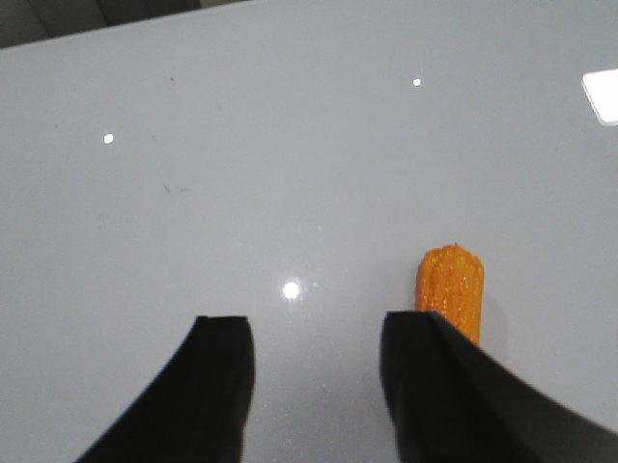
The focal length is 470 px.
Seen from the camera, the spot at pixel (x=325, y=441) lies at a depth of thirty-two centimetres.
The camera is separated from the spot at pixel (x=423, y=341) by ten centimetres.
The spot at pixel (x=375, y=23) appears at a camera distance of sixty-two centimetres.
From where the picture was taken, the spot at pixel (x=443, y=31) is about fifty-eight centimetres away.
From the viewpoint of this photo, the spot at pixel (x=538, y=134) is forty-five centimetres away.
